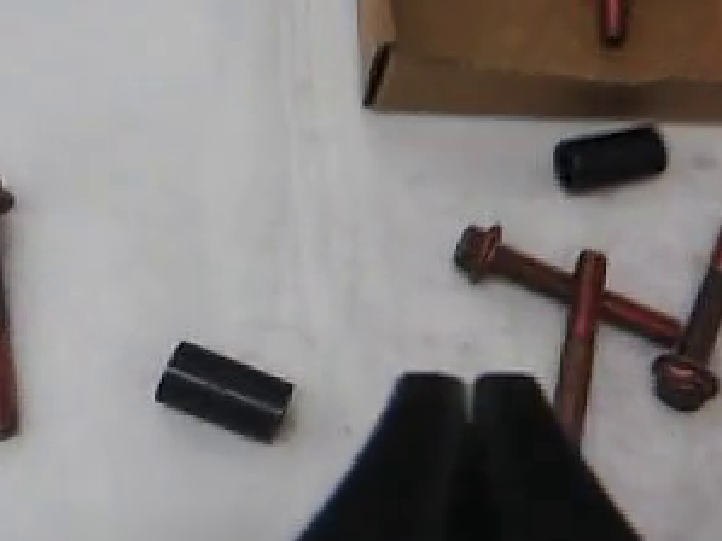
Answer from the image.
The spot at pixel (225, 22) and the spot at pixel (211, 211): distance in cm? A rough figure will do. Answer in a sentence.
I get 7 centimetres.
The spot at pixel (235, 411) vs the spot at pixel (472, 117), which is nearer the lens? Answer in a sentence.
It's the spot at pixel (235, 411).
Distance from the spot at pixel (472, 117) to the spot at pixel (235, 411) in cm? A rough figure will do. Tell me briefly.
Close to 13 centimetres.
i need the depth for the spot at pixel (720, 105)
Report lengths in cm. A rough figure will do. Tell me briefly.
About 39 centimetres from the camera.
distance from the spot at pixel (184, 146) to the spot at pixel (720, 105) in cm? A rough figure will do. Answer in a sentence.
That's roughly 18 centimetres.
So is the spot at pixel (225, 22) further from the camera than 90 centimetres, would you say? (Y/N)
N
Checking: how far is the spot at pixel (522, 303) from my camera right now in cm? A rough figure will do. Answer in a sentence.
The depth is 37 centimetres.
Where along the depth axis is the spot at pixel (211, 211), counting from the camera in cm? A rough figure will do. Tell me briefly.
Maybe 36 centimetres.
